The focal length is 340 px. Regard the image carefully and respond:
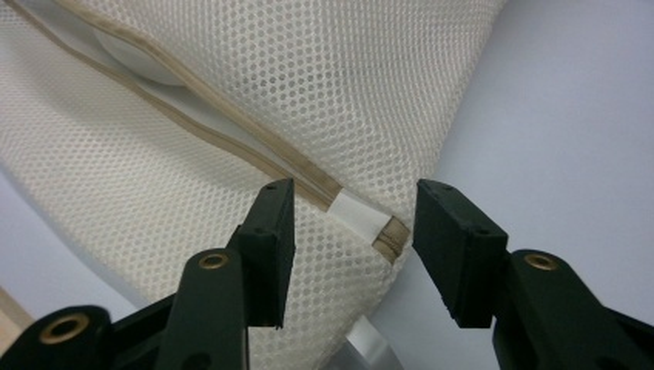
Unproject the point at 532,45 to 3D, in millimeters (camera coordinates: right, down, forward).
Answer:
(158, -107, 252)

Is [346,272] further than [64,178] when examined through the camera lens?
No

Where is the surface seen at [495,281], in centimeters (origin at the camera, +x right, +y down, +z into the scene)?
(3.8, 2.1, 7.4)

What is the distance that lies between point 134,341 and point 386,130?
120 mm

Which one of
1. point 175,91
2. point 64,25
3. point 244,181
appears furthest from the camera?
point 64,25

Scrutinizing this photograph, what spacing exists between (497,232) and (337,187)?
0.251 feet

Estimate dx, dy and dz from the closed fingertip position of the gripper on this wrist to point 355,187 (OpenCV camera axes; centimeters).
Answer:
(0.4, -0.8, 3.1)

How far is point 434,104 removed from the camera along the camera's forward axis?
16.7 cm

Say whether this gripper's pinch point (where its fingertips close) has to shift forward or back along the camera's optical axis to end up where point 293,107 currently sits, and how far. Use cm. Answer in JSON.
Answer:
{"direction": "forward", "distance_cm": 3.5}

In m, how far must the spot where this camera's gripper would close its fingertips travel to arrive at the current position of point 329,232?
0.01

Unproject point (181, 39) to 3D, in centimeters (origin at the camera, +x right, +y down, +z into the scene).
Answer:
(-6.8, -6.9, 15.6)

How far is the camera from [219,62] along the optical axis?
0.491 feet

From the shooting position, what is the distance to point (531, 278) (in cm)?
6.4

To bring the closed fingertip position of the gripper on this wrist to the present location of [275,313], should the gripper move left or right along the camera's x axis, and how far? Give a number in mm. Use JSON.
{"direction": "left", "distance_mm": 21}

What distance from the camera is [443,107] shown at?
16.9 centimetres

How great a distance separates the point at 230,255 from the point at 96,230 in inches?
4.80

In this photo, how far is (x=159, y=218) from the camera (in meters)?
0.16

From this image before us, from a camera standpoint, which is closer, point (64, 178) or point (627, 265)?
point (627, 265)

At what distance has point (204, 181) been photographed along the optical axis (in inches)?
6.86

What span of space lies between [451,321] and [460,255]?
0.08m

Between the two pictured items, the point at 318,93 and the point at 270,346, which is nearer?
the point at 270,346

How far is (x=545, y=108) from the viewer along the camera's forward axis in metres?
0.21

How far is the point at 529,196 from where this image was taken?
6.69 inches

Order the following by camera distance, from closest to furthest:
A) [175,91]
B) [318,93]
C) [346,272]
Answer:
1. [346,272]
2. [318,93]
3. [175,91]

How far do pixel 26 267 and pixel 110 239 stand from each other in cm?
4.4

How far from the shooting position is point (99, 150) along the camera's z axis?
0.610ft

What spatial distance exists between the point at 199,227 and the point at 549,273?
0.14 metres
